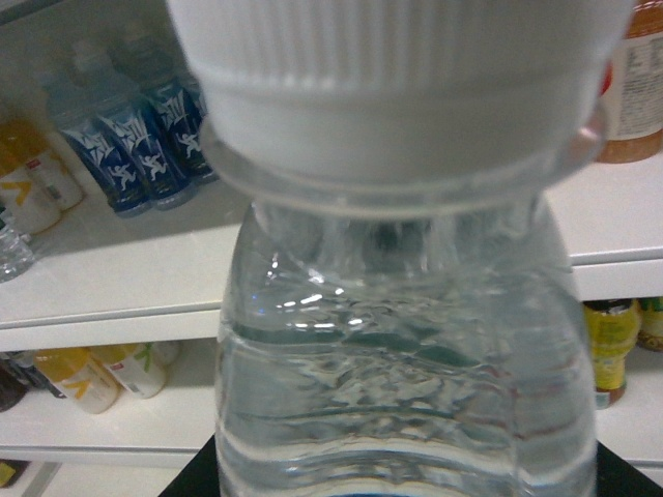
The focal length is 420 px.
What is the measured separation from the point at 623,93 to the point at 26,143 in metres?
0.803

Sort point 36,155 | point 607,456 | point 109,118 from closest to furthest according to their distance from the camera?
point 607,456, point 109,118, point 36,155

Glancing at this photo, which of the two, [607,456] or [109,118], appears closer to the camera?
[607,456]

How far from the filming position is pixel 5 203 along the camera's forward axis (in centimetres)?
61.0

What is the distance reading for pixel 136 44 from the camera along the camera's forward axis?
0.556 meters

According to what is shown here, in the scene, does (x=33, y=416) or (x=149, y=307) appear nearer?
(x=149, y=307)

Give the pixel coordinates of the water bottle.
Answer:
(404,342)

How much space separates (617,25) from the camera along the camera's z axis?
29.1 centimetres

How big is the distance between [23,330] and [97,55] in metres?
0.361

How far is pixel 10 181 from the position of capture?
0.616 m

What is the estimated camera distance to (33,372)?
2.628 feet

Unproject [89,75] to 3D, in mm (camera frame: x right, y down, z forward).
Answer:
(-325, -239, 536)

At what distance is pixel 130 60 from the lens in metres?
0.565

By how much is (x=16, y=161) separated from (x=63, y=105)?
0.162m

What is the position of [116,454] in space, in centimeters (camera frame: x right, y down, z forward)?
(-36.0, 31.8, 66.7)

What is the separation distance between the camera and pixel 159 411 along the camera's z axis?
2.323ft

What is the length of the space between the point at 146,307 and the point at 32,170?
423mm

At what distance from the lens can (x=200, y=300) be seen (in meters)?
0.402
